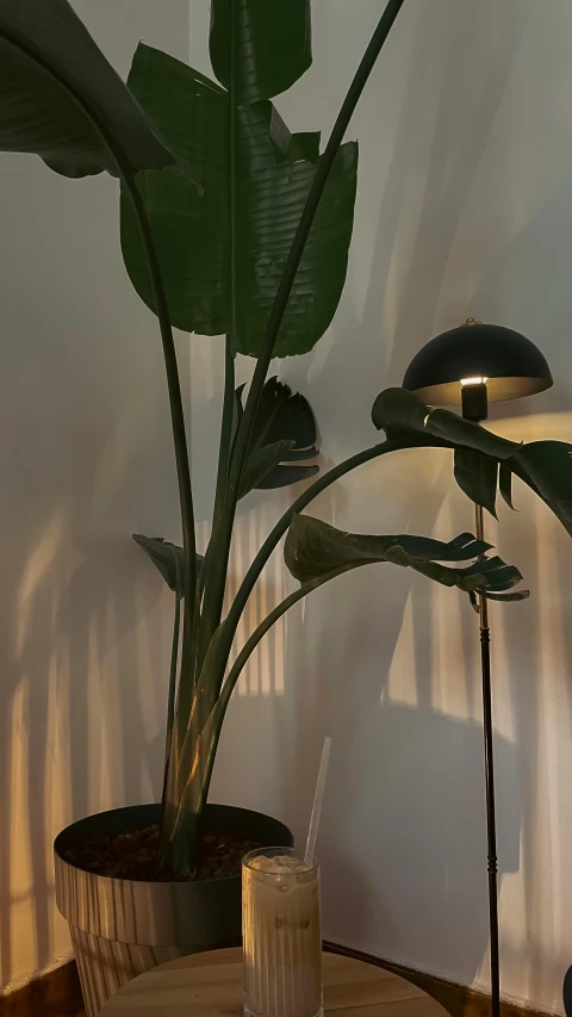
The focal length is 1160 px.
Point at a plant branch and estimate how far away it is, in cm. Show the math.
Position in the image: (174, 403)
Opposite edges: (131, 178), (188, 628)
Size in the image = sqrt((188 - 131)**2 + (628 - 178)**2) = 454 px
Actual size ~ 67.8 cm
Depth = focal length * actual size / size in the image = 1160 * 67.8 / 454 = 173.2 cm
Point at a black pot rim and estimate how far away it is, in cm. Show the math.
Position in the image: (154, 805)
Opposite edges: (54, 845), (290, 831)
Size in the image = sqrt((290 - 54)**2 + (845 - 831)**2) = 236 px
Actual size ~ 38.0 cm
Depth = focal length * actual size / size in the image = 1160 * 38.0 / 236 = 186.8 cm
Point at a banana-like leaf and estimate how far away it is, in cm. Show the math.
Position in the image: (238, 188)
Opposite edges: (227, 0), (253, 355)
Size in the image = sqrt((253 - 227)**2 + (355 - 0)**2) = 356 px
Actual size ~ 57.2 cm
Depth = focal length * actual size / size in the image = 1160 * 57.2 / 356 = 186.4 cm
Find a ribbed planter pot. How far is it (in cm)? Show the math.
Position in the image: (149, 907)
Opposite edges: (73, 943), (285, 826)
Size in the image = sqrt((285 - 73)**2 + (943 - 826)**2) = 242 px
Actual size ~ 34.8 cm
Depth = focal length * actual size / size in the image = 1160 * 34.8 / 242 = 166.8 cm
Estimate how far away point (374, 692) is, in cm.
222.1
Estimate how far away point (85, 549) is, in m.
2.181
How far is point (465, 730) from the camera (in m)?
2.105
